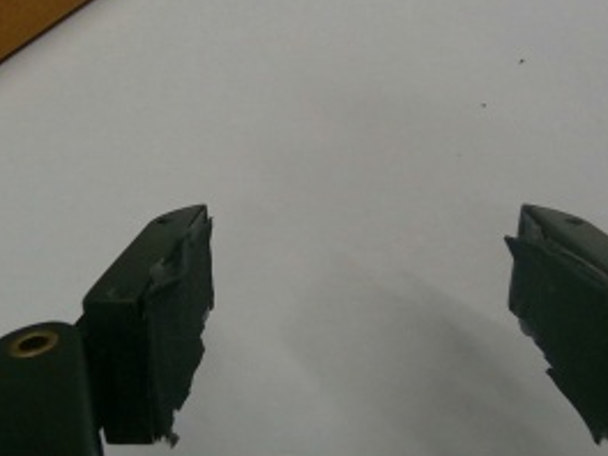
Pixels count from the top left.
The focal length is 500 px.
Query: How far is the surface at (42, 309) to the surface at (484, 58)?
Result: That's roughly 16.8 centimeters.
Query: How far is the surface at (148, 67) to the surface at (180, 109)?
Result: That's roughly 2.7 centimeters.
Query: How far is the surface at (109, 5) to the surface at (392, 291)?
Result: That's roughly 17.1 centimeters.
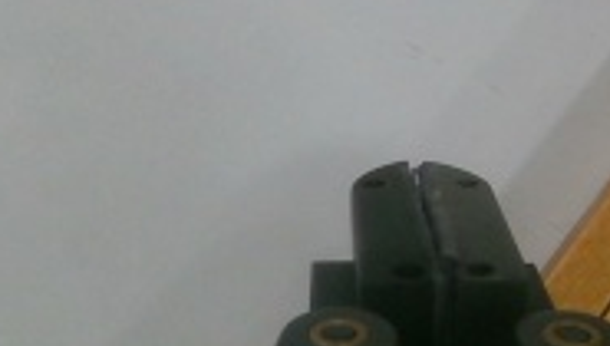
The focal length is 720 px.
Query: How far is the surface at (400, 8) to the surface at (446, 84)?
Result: That's roughly 1.8 centimeters.
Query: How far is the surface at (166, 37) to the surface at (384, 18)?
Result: That's roughly 4.1 centimeters.
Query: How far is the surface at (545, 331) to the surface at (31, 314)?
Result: That's roughly 8.3 centimeters.
